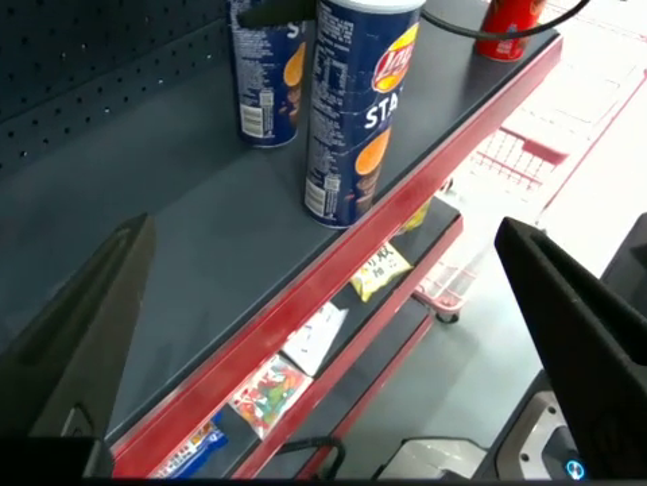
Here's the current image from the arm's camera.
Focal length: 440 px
<question>In three-dimensional space, how far apart are the back blue can seen at (264, 74) and the spot at (3, 128) in m? A rough figure will do.</question>
<answer>0.25 m</answer>
<question>I want to know how far the spot at (170, 62) is from the camera. Measure in m. A rough figure will do.</question>
<answer>0.51 m</answer>
<question>How far does the camera sit from the back blue can seen at (264, 74) in m? A rough figure will do.</question>
<answer>0.42 m</answer>
<question>What is the distance between the camera and the spot at (3, 128) in m? A rough figure will do.</question>
<answer>0.40 m</answer>
<question>Which is the far one, the spot at (426, 366) or the spot at (298, 68)?</question>
<answer>the spot at (426, 366)</answer>
